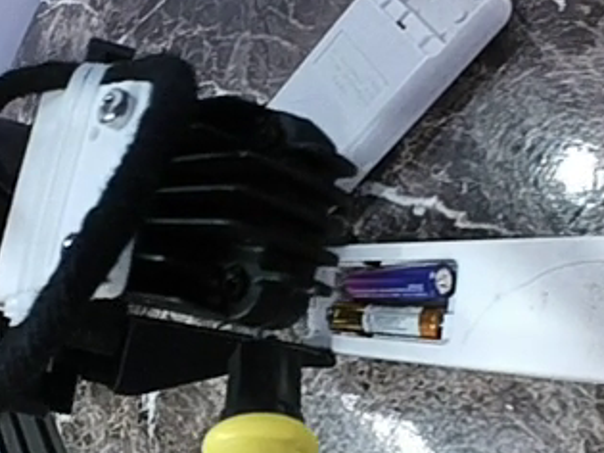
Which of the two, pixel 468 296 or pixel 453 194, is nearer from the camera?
pixel 468 296

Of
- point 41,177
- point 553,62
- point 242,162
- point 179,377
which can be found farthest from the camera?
point 553,62

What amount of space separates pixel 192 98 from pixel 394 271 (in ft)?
0.372

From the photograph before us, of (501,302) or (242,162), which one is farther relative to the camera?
(501,302)

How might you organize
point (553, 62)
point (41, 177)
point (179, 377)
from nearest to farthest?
point (41, 177), point (179, 377), point (553, 62)

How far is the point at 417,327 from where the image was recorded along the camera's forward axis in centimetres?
18.6

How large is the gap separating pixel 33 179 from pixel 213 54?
220 millimetres

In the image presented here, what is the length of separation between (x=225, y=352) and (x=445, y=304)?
2.47 inches

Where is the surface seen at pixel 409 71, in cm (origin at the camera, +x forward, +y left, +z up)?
(21.3, -3.6, 5.1)

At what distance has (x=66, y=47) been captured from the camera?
1.600 feet

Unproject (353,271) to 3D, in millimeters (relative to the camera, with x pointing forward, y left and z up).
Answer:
(212, -17, -15)

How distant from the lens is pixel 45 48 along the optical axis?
527 millimetres

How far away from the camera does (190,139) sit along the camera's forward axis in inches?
3.95

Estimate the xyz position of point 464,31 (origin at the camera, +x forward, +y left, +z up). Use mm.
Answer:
(203, -53, 63)

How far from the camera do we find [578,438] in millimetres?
163

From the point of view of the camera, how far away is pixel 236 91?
1.014ft

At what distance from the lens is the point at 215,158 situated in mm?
96

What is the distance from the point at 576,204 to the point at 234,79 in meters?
0.185

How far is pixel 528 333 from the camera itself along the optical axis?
16.0 centimetres

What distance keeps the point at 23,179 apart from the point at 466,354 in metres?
0.120

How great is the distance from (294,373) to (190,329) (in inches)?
2.54

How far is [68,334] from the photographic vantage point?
0.076m

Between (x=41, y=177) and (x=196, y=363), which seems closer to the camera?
(x=41, y=177)
